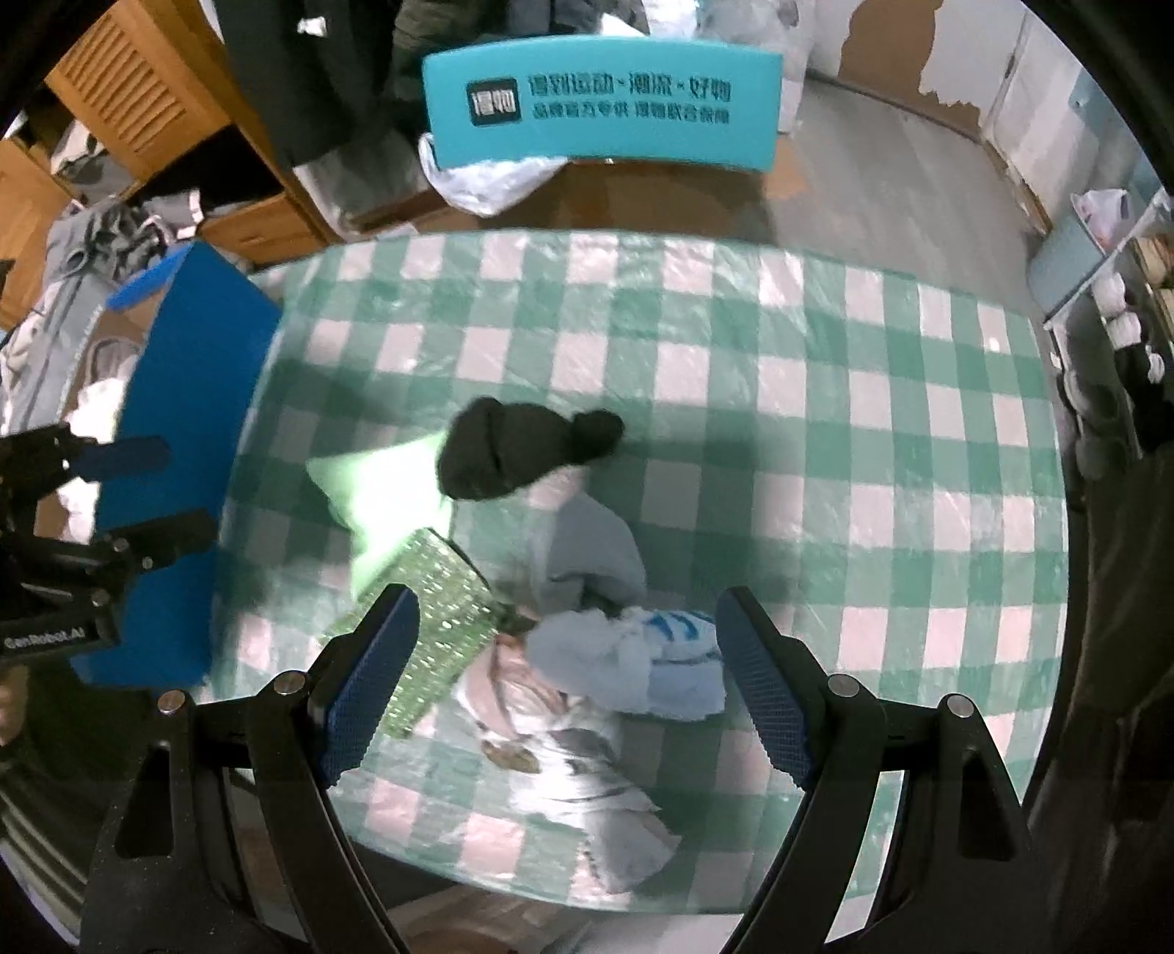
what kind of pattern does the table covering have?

checked, green and white

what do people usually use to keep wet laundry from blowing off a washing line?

clothes pegs

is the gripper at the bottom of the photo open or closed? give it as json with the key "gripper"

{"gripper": "open"}

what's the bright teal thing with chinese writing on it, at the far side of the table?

a cardboard box

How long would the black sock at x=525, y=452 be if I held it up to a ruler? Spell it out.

Eight centimetres.

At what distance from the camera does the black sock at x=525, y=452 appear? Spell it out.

Twenty-two centimetres.

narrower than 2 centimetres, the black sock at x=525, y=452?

No.

